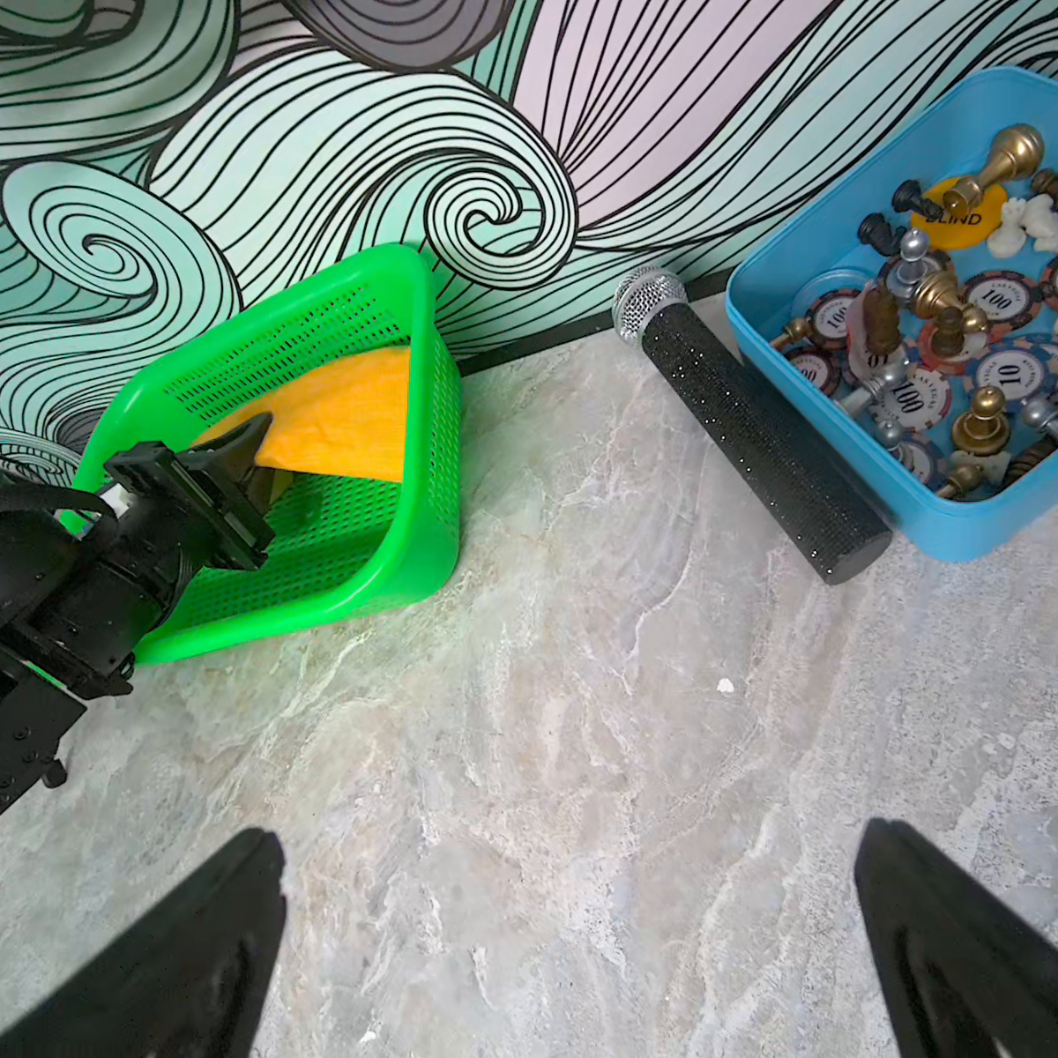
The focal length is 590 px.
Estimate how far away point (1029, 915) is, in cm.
23.6
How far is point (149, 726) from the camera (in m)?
0.52
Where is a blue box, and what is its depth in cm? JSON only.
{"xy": [972, 525], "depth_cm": 25.2}
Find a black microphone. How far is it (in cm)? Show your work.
Location: (762, 439)
Edge pixels: (629, 272), (870, 564)
Span in the image = √((870 - 629)² + (564 - 272)²) = 379 px
Physical span ≈ 21.5 cm
Distance = focal length × physical span / span in the image = 590 × 21.5 / 379 = 33.5 cm
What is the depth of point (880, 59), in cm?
32.4
